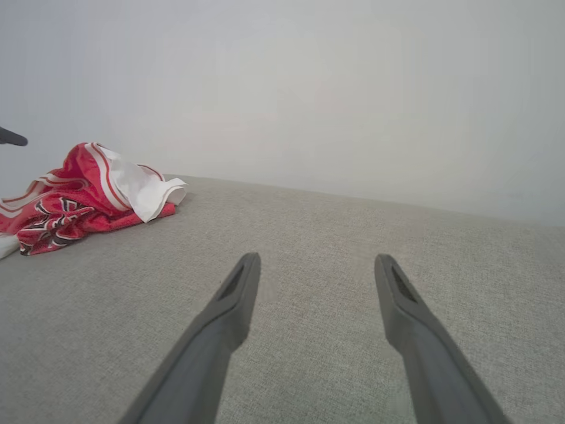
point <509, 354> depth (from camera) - 17 cm
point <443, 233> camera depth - 30 cm
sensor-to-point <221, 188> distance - 49 cm
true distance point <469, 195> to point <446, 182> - 5 cm
